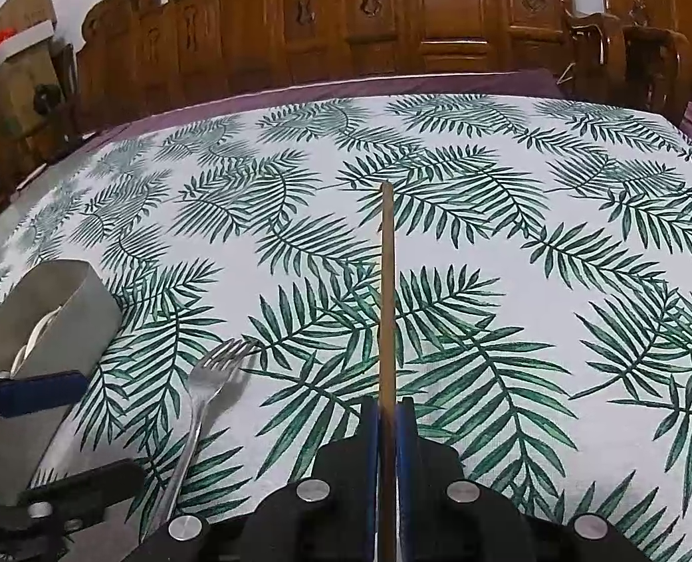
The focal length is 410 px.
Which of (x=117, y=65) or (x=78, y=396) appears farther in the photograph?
(x=117, y=65)

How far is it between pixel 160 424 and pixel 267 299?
11.2cm

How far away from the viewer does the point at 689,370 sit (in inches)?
6.64

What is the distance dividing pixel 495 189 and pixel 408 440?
29.3 centimetres

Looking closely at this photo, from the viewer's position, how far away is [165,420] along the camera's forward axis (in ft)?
0.720

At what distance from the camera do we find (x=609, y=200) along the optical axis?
29.8 centimetres

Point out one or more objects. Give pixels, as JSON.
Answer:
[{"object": "chopstick", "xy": [387, 287]}]

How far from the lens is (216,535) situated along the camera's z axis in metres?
0.068

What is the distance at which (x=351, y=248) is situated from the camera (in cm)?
30.7

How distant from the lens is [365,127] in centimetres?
49.6

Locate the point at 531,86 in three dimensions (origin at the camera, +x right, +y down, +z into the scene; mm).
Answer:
(461, -511, 892)

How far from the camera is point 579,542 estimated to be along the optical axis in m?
0.055

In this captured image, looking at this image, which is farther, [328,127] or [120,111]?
[120,111]

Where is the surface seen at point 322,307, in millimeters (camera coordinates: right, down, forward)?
(-16, 17, 266)

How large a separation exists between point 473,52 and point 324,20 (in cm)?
48.1

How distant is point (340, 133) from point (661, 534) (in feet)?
1.650

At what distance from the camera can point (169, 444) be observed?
207 mm

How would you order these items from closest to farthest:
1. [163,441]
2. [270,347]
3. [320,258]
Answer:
[163,441]
[270,347]
[320,258]
